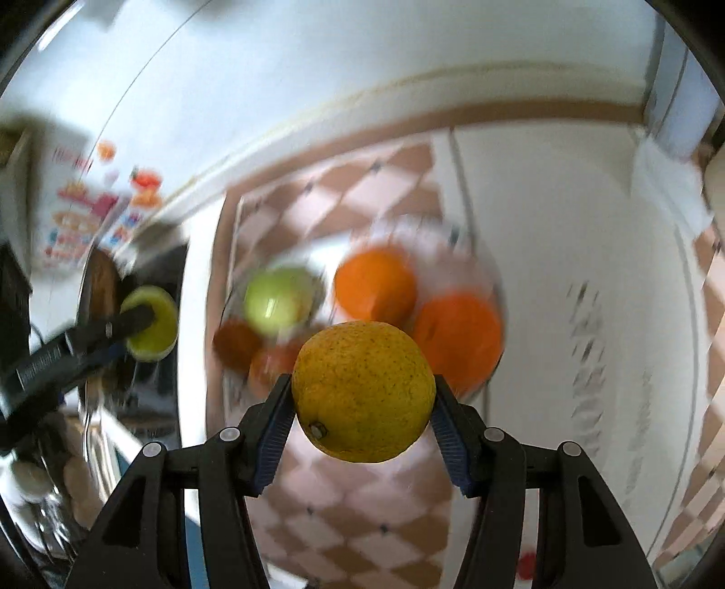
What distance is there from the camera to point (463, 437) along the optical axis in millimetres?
70

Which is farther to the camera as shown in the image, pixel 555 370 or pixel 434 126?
pixel 434 126

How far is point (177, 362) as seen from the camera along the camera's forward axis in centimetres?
36.2

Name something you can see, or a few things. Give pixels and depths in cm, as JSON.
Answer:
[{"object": "speckled yellow-orange citrus fruit", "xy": [363, 392], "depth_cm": 8.0}, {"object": "pale green apple-like fruit", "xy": [279, 299], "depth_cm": 21.8}]

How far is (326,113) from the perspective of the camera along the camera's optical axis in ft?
0.83

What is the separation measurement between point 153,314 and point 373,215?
205 mm

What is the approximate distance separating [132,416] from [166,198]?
1.542 ft

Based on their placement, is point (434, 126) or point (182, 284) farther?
point (182, 284)

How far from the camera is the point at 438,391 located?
0.10 m

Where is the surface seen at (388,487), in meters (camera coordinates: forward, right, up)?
(0.206, 0.025, -0.157)

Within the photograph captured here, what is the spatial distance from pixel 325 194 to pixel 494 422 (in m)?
0.27

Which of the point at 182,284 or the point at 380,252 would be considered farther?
the point at 182,284

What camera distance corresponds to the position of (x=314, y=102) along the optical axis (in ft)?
0.80

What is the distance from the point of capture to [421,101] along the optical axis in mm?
232

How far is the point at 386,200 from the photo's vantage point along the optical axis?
0.25 m

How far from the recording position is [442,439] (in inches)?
3.40

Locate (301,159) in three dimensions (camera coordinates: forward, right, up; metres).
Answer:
(0.308, -0.073, 0.185)

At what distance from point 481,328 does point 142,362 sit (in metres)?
0.47
